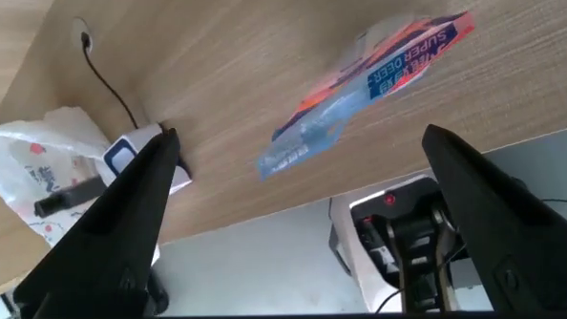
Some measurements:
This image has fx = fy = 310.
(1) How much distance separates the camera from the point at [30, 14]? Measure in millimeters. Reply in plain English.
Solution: The point at [30, 14] has a depth from the camera of 467 mm.
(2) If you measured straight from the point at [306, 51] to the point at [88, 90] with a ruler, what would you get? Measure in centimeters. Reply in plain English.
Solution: The real-world distance between the point at [306, 51] and the point at [88, 90] is approximately 43.4 cm.
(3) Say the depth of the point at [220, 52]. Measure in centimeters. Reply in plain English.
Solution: The depth of the point at [220, 52] is 37.5 cm.
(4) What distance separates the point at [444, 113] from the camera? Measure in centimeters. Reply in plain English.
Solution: The point at [444, 113] has a depth from the camera of 27.8 cm.
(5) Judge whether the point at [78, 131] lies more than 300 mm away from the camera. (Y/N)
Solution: Y.
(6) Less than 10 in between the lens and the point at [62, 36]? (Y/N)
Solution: N.
